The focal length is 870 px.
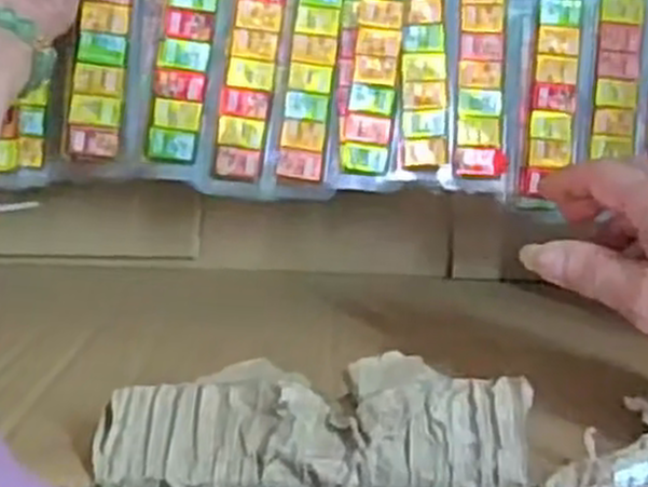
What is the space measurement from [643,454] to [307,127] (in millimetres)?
276

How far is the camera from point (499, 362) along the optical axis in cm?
46.9

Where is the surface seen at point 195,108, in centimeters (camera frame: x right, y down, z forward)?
(-7.2, -7.7, 50.0)

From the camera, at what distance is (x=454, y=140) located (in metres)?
0.514

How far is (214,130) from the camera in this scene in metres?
0.502

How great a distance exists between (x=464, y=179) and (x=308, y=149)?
9.5 cm

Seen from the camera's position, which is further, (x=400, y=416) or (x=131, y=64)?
(x=131, y=64)

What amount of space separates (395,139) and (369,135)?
16mm

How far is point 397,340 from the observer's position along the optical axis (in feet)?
1.657

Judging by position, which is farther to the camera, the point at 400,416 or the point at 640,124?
the point at 640,124

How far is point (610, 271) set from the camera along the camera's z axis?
33.9 centimetres

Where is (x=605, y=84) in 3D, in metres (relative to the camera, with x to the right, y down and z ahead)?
(0.170, -0.095, 0.502)

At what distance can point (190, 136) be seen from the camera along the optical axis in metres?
0.502

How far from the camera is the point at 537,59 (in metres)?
0.504

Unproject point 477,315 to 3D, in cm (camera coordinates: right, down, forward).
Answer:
(9.0, 4.2, 51.4)

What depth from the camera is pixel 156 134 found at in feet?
1.651

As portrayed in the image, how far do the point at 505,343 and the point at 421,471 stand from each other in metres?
0.186

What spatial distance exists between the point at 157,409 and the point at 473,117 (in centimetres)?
27.3

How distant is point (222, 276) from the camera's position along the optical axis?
573 millimetres

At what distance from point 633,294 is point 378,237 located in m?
0.286
